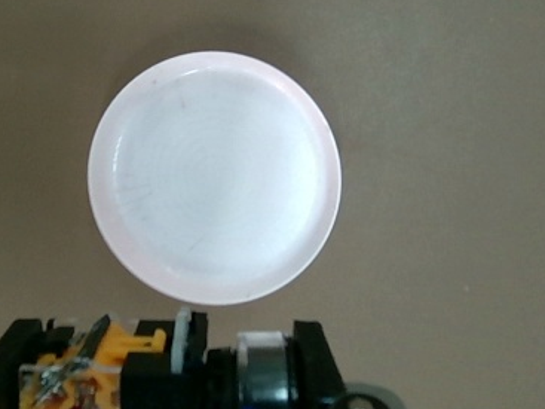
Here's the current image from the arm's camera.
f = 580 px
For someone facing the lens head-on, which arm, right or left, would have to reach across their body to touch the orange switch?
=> Left
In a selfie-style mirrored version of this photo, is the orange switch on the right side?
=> Yes
